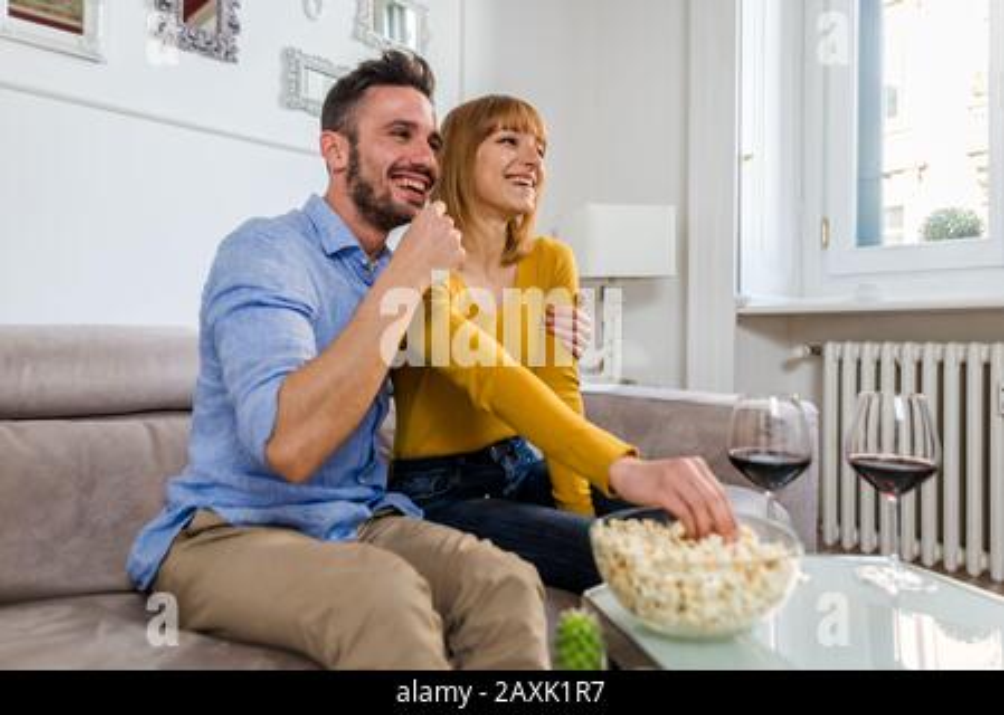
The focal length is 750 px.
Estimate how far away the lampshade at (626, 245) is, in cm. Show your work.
Edges: (563, 233), (676, 233)
Actual size ~ 37.4 cm
Size in pixels = 676 - 563 = 113 px
Depth = focal length * actual size / size in pixels = 750 * 37.4 / 113 = 248.2 cm
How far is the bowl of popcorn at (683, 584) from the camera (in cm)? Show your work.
Edges: (597, 570), (801, 574)
Actual size ~ 17.8 cm
Size in pixels = sqrt((801 - 597)**2 + (574 - 570)**2) = 204 px
Depth = focal length * actual size / size in pixels = 750 * 17.8 / 204 = 65.4 cm
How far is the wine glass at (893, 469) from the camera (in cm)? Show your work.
Edges: (893, 393), (893, 595)
Actual size ~ 22.8 cm
Size in pixels = 595 - 393 = 202 px
Depth = focal length * actual size / size in pixels = 750 * 22.8 / 202 = 84.7 cm
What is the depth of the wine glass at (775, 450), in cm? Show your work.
Edges: (770, 396), (770, 517)
Actual size ~ 13.6 cm
Size in pixels = 517 - 396 = 121 px
Depth = focal length * actual size / size in pixels = 750 * 13.6 / 121 = 84.3 cm
